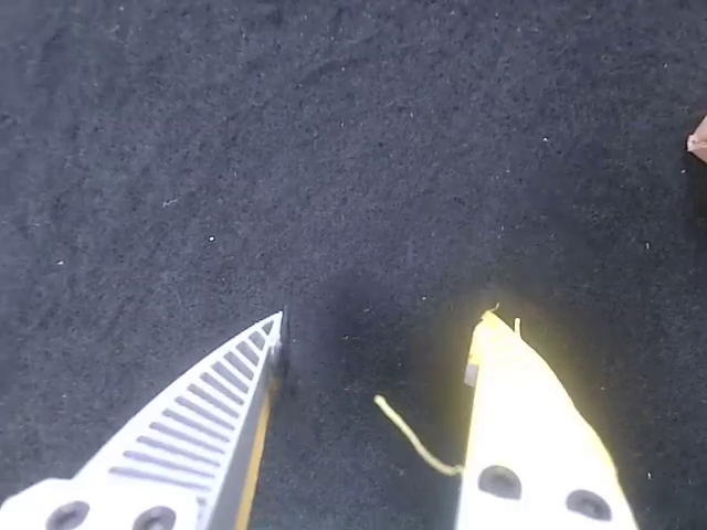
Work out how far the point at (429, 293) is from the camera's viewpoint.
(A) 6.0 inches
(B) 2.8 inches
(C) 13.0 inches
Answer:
(A) 6.0 inches
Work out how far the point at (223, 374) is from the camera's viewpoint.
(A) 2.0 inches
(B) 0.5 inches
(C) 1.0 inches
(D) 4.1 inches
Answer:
(D) 4.1 inches
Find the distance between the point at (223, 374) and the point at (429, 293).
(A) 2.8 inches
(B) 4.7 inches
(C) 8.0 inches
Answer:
(A) 2.8 inches
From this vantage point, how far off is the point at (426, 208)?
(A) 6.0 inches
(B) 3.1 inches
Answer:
(A) 6.0 inches
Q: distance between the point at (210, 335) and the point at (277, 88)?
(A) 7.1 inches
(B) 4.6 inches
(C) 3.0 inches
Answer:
(C) 3.0 inches
